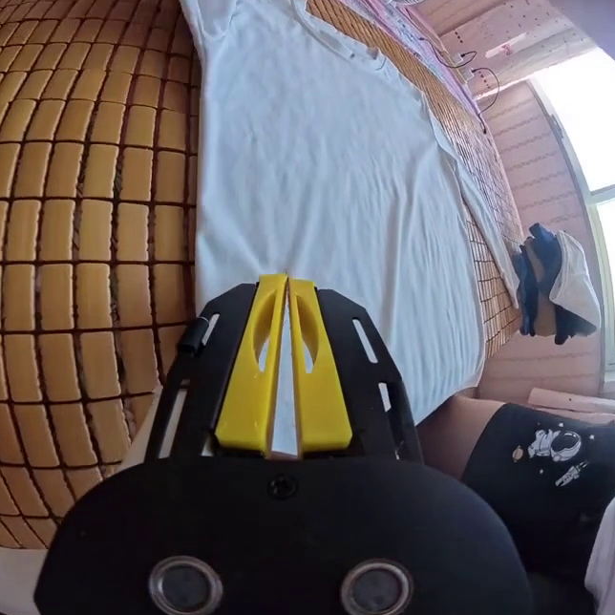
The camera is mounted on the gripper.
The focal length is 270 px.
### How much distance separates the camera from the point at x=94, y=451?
11.7 cm from the camera.

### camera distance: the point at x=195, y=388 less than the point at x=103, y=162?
yes

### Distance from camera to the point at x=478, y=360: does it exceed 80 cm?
no

